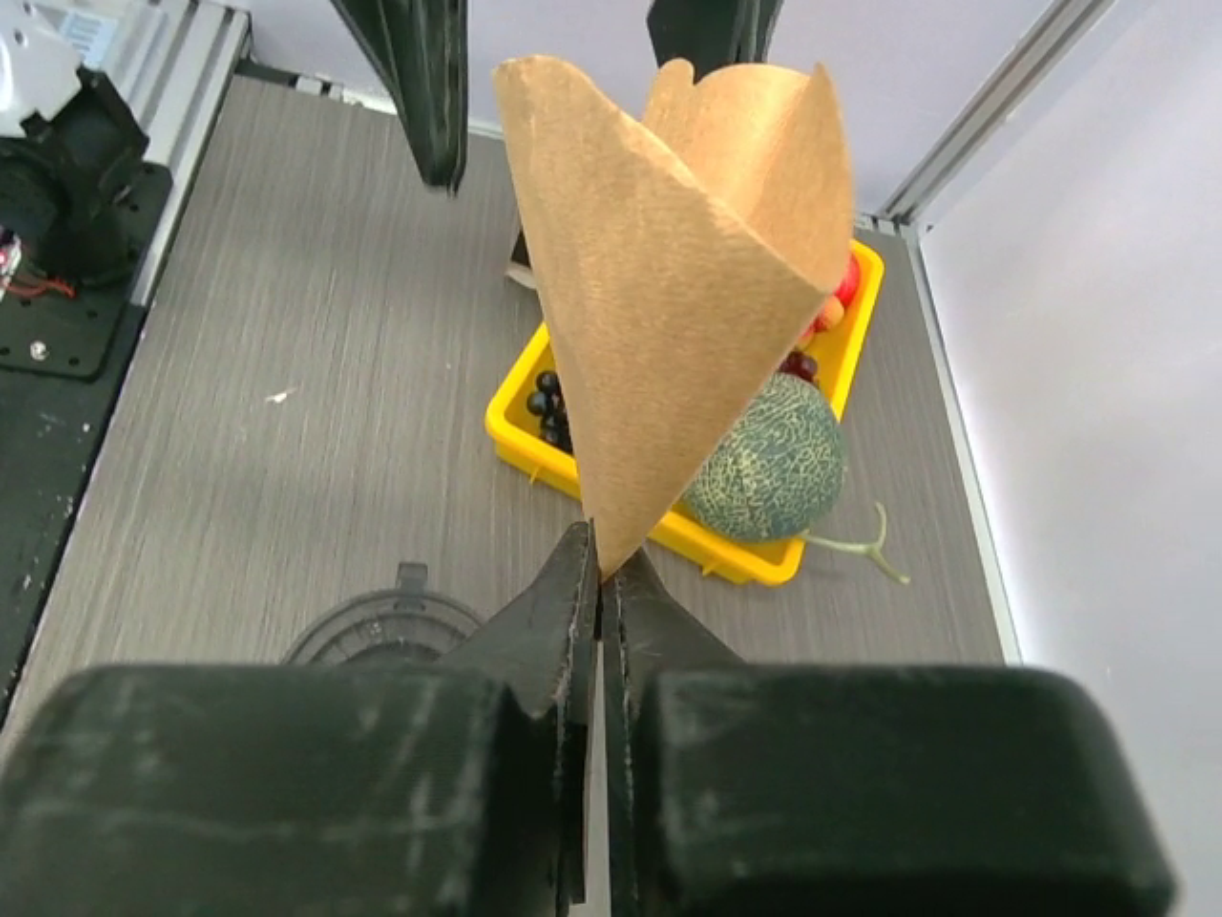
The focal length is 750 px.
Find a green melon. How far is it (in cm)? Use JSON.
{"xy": [770, 478], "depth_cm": 46.8}
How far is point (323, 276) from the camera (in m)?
0.596
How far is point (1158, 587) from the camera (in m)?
0.544
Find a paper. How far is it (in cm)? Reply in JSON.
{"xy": [690, 228], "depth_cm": 9.5}
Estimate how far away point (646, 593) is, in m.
0.106
